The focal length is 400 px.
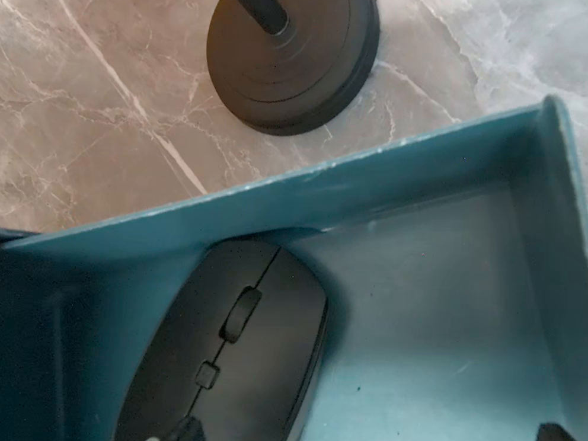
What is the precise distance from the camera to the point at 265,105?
25.1 cm

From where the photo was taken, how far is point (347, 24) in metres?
0.233

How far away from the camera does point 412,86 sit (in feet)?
0.735

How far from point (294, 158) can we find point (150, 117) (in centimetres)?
12.1

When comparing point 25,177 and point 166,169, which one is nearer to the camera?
point 166,169

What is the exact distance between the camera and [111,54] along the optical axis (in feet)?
1.118

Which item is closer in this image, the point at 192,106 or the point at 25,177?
the point at 192,106

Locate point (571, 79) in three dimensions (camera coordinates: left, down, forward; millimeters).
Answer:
(-145, -69, 183)

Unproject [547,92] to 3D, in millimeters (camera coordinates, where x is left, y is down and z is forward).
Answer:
(-134, -64, 188)

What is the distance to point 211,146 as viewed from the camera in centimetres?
28.5

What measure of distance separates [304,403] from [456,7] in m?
0.213

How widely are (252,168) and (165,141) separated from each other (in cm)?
7.3

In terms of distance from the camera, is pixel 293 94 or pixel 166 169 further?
pixel 166 169

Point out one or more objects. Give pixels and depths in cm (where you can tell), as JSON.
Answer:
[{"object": "teal drawer", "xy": [581, 243]}, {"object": "round-based stand", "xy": [293, 39], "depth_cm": 24.4}]

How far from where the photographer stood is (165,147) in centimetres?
30.3

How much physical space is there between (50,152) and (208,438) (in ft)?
0.883

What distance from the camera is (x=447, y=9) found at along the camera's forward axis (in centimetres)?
22.1

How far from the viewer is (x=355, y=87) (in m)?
0.235
